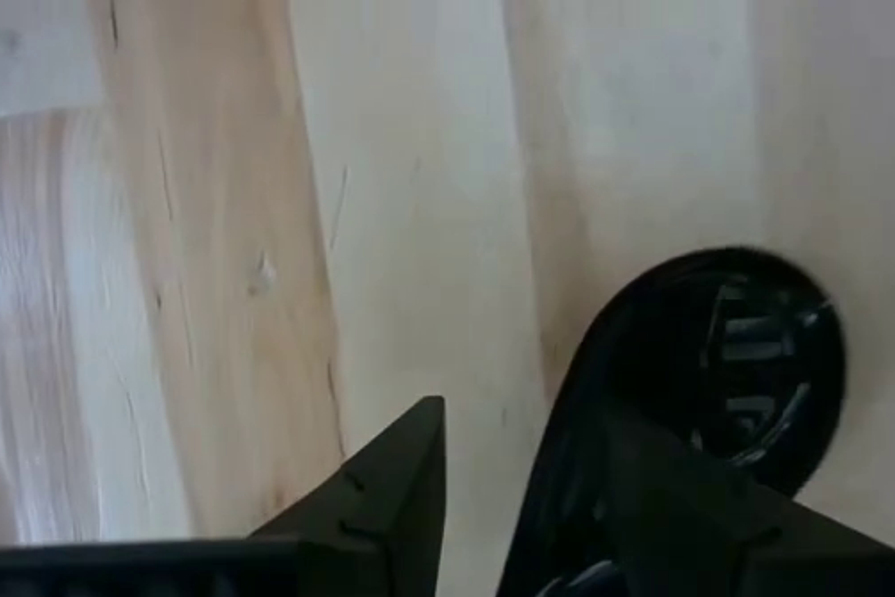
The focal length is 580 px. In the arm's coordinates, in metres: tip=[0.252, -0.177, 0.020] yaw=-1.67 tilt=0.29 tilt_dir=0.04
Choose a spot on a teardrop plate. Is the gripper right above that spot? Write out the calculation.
Teardrop plate: pixel (728, 364)
Going straight down, the gripper lands at: (524, 411)
Gap right in the picture ~ 0.039 m
Gap up in the picture ~ 0.011 m
Picture right, in the arm's axes = (cos(yaw), sin(yaw)) = (cos(-1.67), sin(-1.67)) = (-0.099, -0.995)
Picture up, in the arm's axes = (-sin(yaw), cos(yaw)) = (0.995, -0.099)
Move = gap right * picture right + gap up * picture up = 0.039 * (-0.099, -0.995) + 0.011 * (0.995, -0.099) = (0.007, -0.040) m
Target = tip + move = (0.252, -0.177) + (0.007, -0.040) = (0.259, -0.217) m
Length of the move = sqrt(0.007**2 + (-0.040)**2) = 0.041 m
Lined up (within 0.02 m)? 0.041 >= 0.02, so no
